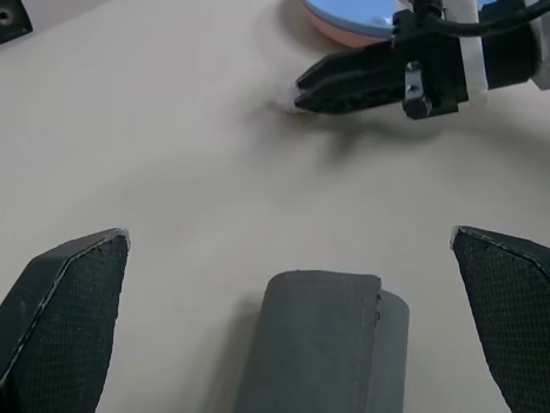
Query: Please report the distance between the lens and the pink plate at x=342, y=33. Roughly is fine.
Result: Roughly 15in
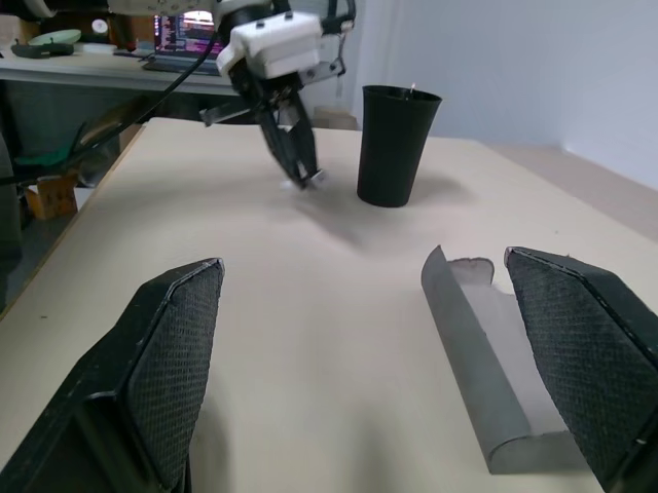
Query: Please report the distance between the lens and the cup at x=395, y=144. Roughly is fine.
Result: Roughly 16in
